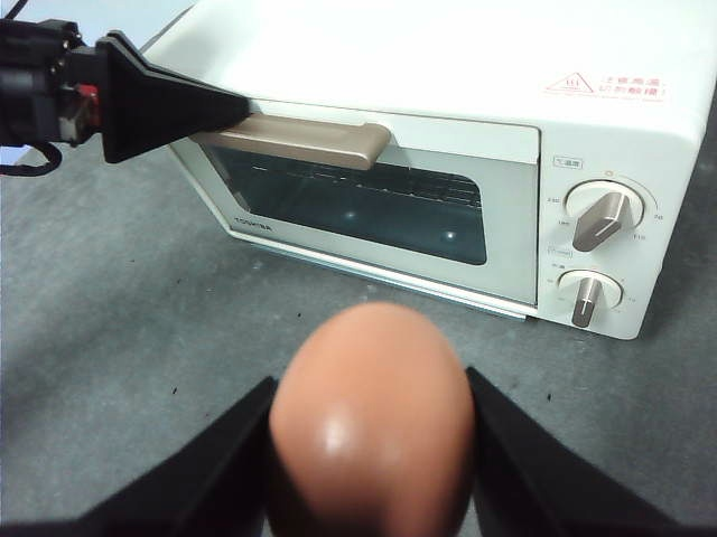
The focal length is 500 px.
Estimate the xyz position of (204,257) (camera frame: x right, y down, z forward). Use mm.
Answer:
(-169, -10, 524)

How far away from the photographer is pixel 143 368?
0.457m

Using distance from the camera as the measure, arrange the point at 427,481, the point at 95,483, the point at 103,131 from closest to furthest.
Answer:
the point at 427,481
the point at 103,131
the point at 95,483

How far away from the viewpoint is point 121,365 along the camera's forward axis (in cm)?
46.6

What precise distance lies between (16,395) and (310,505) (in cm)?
51.3

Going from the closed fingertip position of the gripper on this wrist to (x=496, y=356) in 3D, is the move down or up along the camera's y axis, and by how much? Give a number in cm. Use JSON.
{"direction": "down", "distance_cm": 3.8}

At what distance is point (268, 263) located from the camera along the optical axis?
0.497 metres

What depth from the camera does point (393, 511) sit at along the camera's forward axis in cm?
8.0

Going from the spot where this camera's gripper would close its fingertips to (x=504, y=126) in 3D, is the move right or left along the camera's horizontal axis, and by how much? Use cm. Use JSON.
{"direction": "right", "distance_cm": 6.4}

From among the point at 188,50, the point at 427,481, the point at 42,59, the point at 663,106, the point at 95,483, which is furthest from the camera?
the point at 95,483

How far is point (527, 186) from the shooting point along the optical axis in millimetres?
268

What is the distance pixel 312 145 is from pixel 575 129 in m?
0.135

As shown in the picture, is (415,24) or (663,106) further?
(415,24)

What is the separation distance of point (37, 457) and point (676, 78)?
52.3cm

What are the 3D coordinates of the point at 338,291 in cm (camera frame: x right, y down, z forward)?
(-2.6, 2.2, 45.5)

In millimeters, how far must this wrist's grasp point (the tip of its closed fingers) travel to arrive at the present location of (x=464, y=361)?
277

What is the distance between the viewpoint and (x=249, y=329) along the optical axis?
1.491ft

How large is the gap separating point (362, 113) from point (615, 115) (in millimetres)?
125

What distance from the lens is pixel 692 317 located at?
1.195 feet

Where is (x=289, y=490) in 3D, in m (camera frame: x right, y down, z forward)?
(-0.013, 0.037, 0.085)

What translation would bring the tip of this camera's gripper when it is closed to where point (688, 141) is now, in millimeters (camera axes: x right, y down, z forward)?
(130, -81, 84)

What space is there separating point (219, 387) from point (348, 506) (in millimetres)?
371

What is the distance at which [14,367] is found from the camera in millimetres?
496

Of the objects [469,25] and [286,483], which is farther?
[469,25]

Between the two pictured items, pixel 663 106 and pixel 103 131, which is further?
pixel 103 131

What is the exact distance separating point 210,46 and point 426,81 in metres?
0.173

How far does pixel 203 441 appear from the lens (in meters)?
0.088
